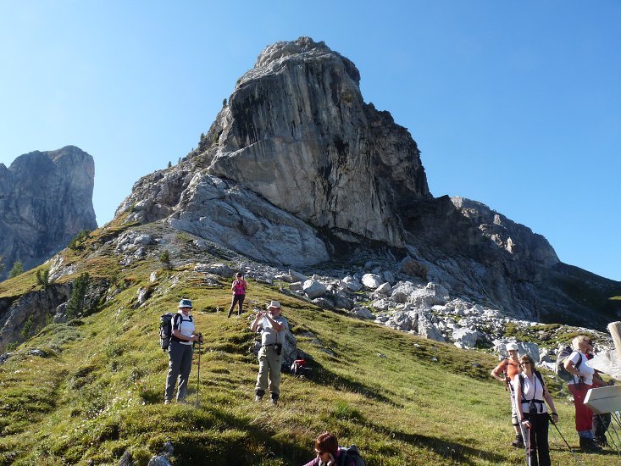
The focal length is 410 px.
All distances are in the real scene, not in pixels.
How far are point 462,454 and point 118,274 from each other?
168 ft

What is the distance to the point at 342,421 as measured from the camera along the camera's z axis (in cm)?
994

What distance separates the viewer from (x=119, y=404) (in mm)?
10367

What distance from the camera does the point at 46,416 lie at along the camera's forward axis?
1389 centimetres

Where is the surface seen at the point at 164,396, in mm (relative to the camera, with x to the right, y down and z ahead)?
(-3842, 4300, 10898)

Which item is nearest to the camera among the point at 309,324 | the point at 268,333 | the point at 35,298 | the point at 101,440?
the point at 101,440

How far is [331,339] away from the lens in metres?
26.4

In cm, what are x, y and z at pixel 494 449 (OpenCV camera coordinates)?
(466, 548, 1047)

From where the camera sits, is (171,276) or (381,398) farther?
(171,276)

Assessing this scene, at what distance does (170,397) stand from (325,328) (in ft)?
71.0

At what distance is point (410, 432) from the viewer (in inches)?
414

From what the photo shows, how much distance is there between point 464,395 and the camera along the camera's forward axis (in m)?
21.2

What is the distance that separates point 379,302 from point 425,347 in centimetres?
2069

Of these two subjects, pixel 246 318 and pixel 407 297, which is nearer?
pixel 246 318

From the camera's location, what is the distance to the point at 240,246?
253ft

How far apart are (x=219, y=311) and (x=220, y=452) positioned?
18429mm

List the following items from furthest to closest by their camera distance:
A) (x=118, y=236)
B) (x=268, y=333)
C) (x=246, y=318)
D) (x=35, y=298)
(x=118, y=236)
(x=35, y=298)
(x=246, y=318)
(x=268, y=333)

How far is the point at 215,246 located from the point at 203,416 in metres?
60.0

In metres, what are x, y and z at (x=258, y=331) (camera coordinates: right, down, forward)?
(-2.27, 4.34, 18.19)

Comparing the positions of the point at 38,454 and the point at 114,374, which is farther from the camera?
the point at 114,374

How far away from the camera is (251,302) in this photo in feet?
98.4

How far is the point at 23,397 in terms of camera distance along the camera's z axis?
49.8ft

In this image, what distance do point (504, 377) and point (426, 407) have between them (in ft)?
14.6
